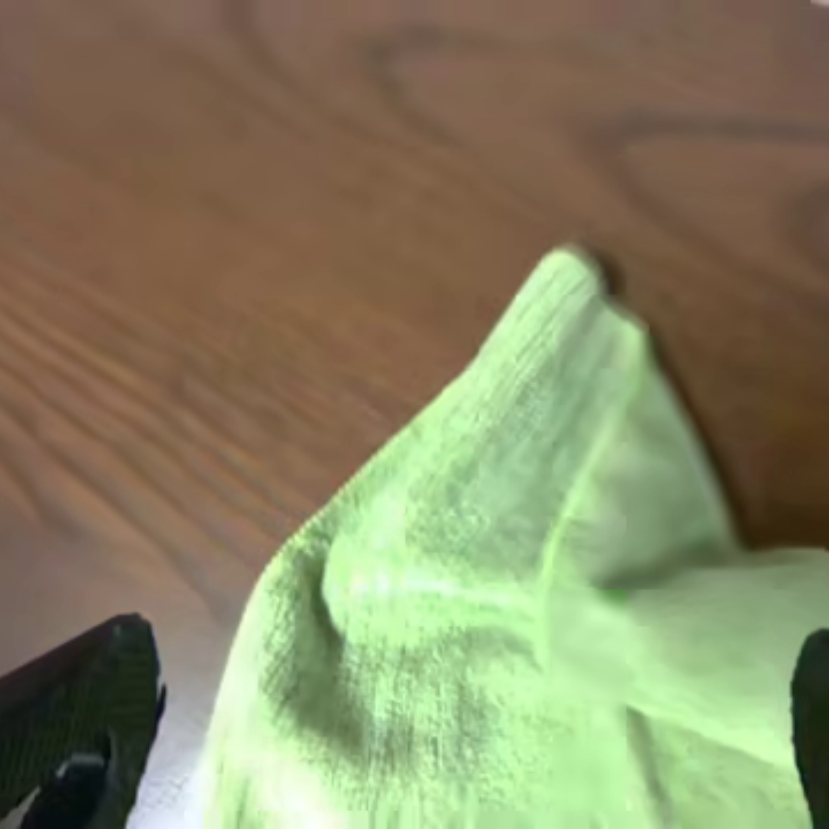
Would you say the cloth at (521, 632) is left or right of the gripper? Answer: right
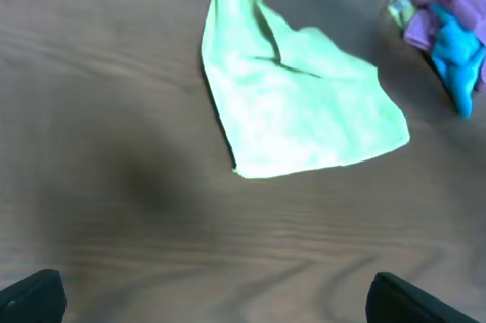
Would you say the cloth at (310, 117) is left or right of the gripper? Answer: right
